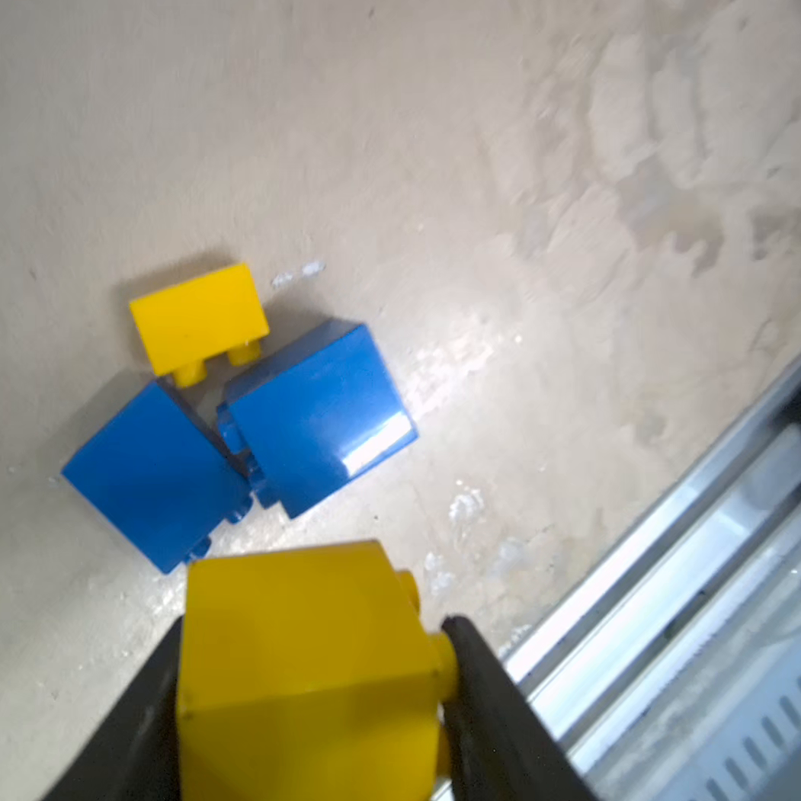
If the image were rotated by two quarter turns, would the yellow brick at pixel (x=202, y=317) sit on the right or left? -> right
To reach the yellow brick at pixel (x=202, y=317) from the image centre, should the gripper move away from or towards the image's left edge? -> towards
